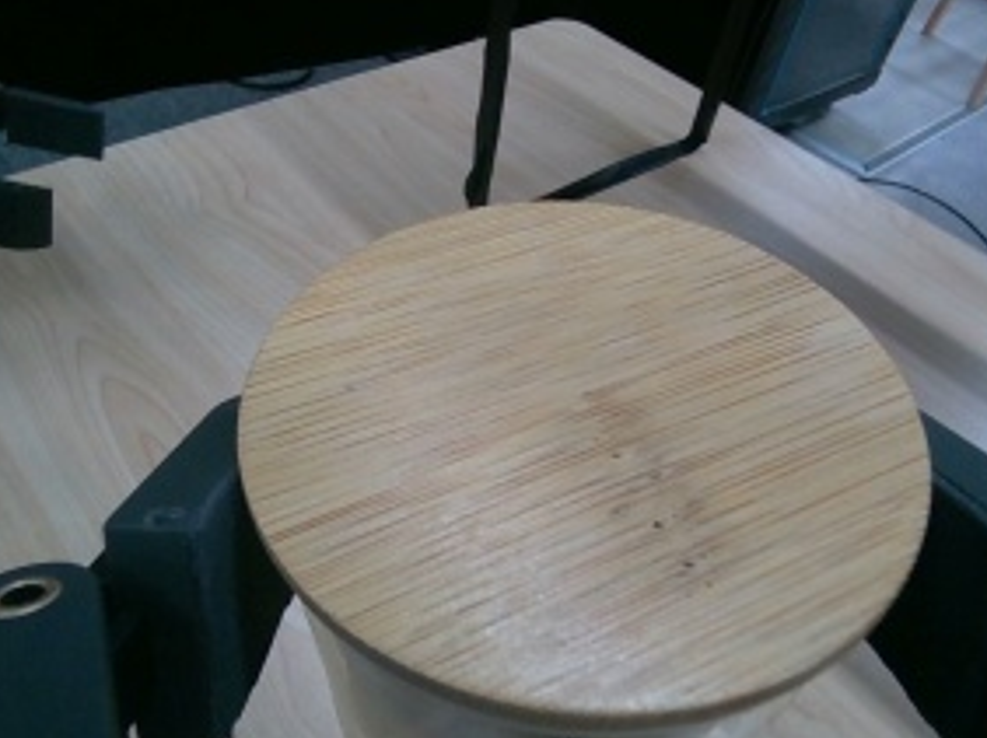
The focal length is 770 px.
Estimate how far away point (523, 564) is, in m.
0.064
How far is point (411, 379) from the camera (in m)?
0.078
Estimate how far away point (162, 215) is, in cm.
40.1
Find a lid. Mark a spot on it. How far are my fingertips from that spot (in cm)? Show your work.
Where the fingertips would meet: at (553, 426), depth ≈ 11.2 cm
Lid: at (586, 449), depth ≈ 7.2 cm
Ahead = object depth - fingertip depth = 7.2 - 11.2 = -4.0 cm
Right of the fingertips ≈ 0.0 cm
Down from the fingertips ≈ 0.0 cm
Distance = sqrt(ahead^2 + right^2 + down^2) = sqrt((-4.0)^2 + 0.0^2 + 0.0^2) = 4.0 cm
